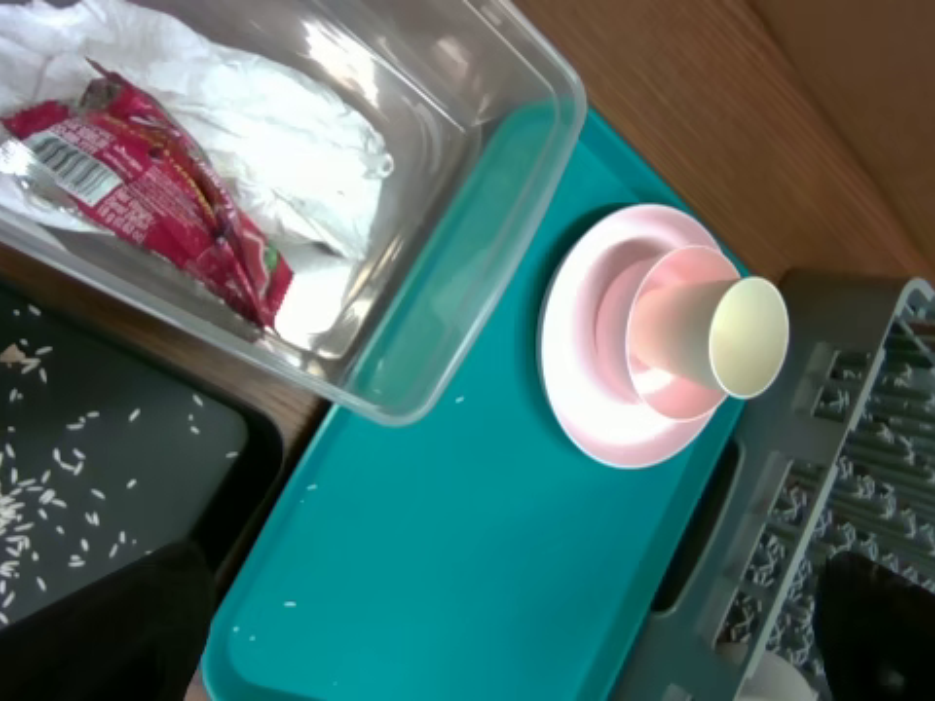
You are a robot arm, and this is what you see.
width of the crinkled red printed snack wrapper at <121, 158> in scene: 1.9in
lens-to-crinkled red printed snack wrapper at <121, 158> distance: 9.7in
